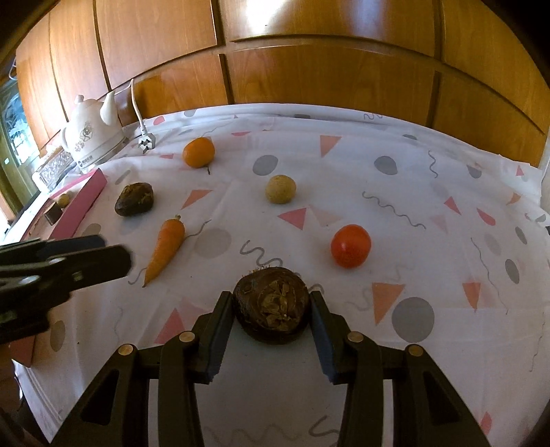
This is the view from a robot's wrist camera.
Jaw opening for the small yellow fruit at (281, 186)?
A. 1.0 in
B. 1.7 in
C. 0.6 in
A.
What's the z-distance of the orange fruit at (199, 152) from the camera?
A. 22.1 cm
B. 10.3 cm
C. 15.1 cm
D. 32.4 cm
A.
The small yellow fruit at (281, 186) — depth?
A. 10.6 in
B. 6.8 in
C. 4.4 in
B.
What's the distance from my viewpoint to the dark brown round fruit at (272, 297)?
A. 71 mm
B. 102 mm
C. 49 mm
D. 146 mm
B.
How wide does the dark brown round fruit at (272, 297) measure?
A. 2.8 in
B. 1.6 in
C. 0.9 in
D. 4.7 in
B.
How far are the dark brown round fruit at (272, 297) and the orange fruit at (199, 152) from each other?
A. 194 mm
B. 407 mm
A.
